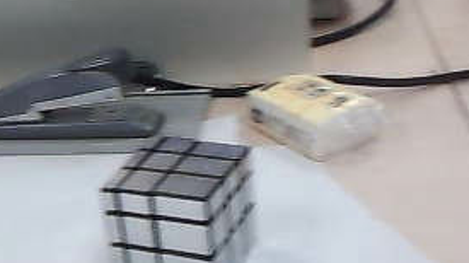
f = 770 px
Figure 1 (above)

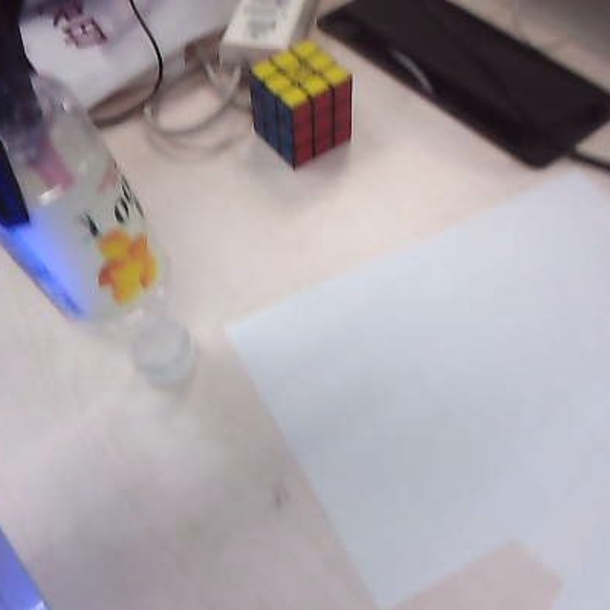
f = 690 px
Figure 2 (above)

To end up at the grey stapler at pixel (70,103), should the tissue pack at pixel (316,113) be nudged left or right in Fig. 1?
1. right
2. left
2

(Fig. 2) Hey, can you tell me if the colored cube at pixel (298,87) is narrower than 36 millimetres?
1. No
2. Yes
1

